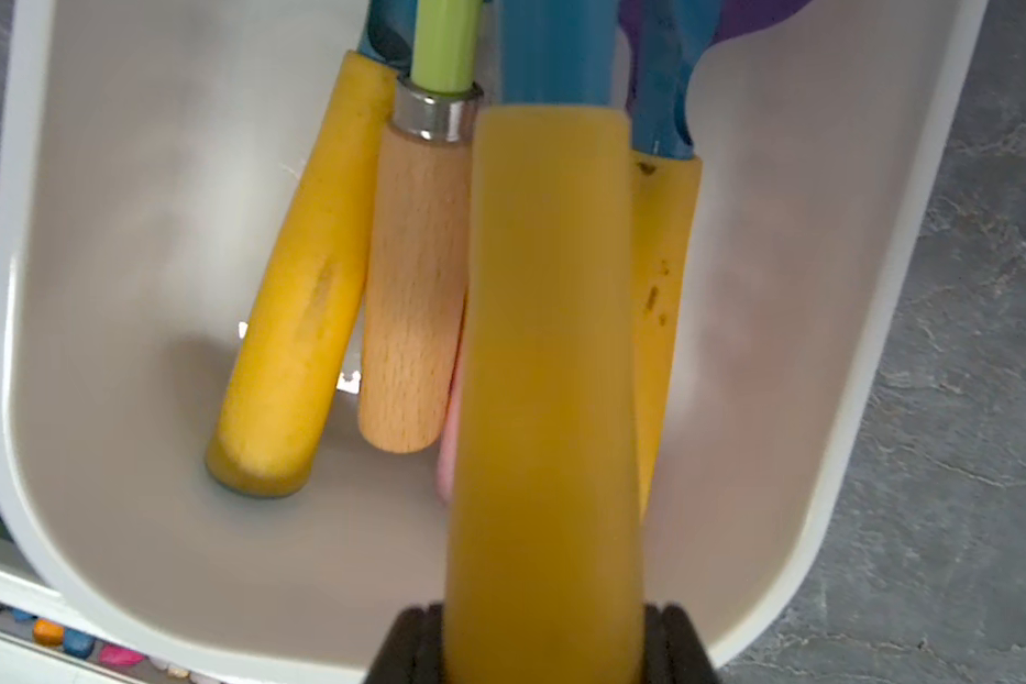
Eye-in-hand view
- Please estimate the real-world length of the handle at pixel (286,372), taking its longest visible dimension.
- 4.0 inches
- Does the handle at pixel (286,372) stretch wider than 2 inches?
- no
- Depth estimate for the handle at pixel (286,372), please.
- 6.9 inches
